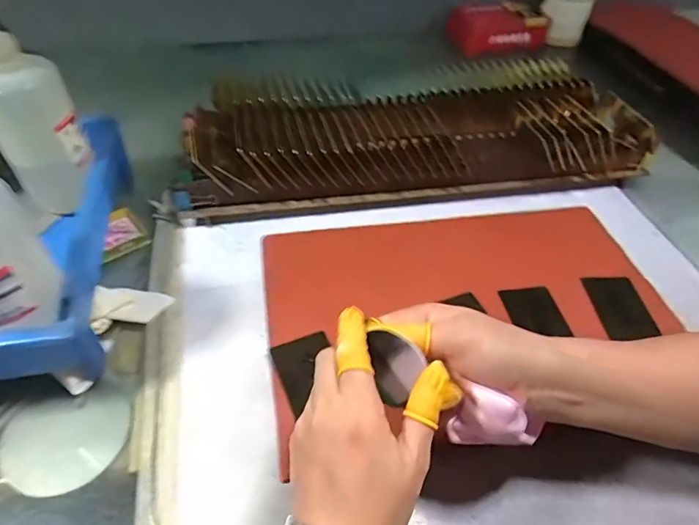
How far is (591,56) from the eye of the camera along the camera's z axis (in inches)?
34.91

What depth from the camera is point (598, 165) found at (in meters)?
0.567

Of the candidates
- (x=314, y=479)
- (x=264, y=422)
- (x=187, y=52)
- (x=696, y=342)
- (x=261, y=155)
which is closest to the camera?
(x=314, y=479)

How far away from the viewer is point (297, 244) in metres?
0.531

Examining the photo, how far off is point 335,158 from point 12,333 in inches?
12.46

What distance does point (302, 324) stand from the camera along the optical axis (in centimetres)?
55.2

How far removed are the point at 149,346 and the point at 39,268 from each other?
0.117m

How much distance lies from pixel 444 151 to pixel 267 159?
18.9 centimetres

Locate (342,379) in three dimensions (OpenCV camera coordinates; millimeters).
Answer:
(-4, 63, 255)

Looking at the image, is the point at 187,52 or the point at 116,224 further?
the point at 187,52

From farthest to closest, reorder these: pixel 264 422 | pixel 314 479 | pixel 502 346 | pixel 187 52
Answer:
pixel 187 52
pixel 264 422
pixel 502 346
pixel 314 479

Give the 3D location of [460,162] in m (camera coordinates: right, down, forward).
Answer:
(0.124, -0.112, 0.531)

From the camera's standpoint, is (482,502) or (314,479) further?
(482,502)

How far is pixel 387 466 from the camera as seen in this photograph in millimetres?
236

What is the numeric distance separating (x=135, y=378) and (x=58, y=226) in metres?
0.160

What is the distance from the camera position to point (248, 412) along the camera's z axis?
0.390m

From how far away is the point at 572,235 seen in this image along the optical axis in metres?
0.551

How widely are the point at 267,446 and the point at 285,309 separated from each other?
19.9cm

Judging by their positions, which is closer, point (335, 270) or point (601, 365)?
point (601, 365)

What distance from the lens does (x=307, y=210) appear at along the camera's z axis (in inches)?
21.41

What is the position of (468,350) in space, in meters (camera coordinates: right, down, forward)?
(0.069, 0.051, 0.276)

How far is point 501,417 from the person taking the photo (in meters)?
0.276

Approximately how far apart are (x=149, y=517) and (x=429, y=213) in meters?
0.421
